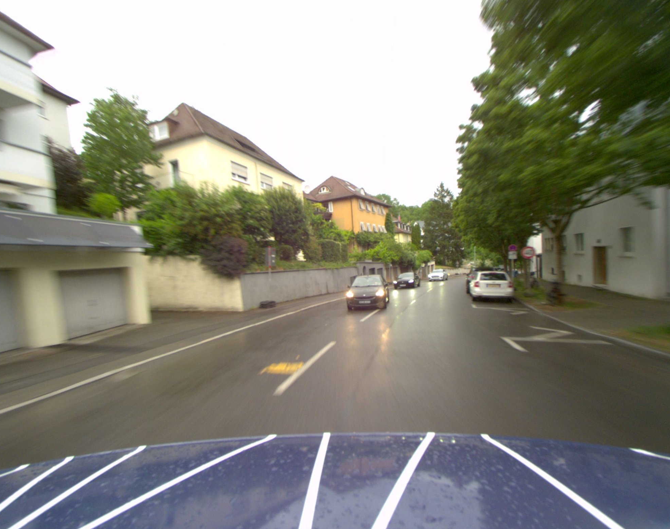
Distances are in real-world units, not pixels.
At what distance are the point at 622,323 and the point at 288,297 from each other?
1386 centimetres

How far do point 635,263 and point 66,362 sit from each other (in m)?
20.2

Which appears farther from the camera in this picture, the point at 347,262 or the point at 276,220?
the point at 347,262

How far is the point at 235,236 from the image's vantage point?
14.2 m

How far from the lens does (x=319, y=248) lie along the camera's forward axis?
23.7 meters

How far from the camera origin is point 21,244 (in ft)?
22.4

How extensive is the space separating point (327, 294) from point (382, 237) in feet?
76.7

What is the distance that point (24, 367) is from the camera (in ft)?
21.4

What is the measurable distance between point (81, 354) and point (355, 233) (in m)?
37.5

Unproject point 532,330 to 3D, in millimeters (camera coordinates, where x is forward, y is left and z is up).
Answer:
(8173, -5177, -1744)

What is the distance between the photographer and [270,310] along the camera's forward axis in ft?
47.4

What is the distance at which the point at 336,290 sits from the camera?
24.5 metres

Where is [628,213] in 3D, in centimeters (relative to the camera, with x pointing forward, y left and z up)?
(1391, -1278, 219)

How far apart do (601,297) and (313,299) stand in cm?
1461

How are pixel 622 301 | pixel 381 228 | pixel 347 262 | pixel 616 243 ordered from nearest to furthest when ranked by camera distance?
pixel 622 301, pixel 616 243, pixel 347 262, pixel 381 228

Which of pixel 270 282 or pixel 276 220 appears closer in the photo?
pixel 270 282

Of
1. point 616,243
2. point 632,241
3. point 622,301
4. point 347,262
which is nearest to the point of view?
point 622,301

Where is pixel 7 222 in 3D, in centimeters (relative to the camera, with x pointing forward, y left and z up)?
(700, 762, 97)

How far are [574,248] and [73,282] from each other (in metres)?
26.9

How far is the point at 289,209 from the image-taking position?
58.8 ft

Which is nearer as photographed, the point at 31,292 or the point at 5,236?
the point at 5,236

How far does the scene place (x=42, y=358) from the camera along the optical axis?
7235mm

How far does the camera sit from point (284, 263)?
1857 centimetres
